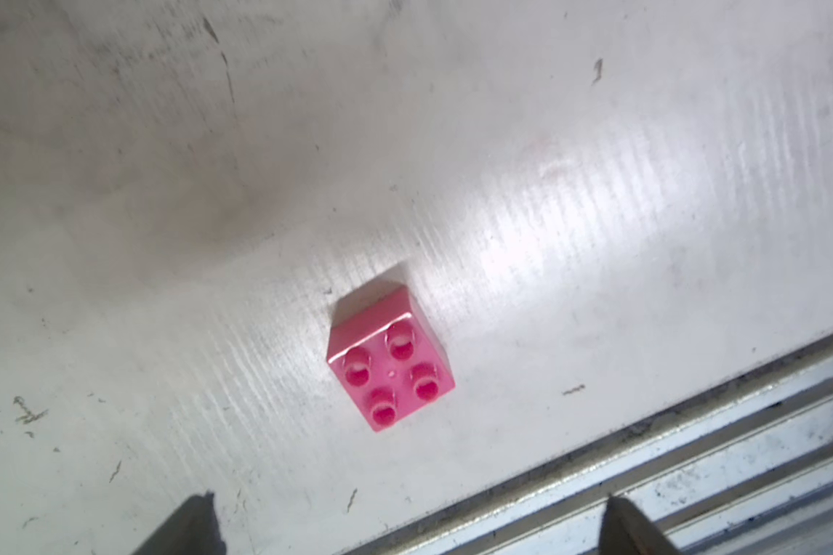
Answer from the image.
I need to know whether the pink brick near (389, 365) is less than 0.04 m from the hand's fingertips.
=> no
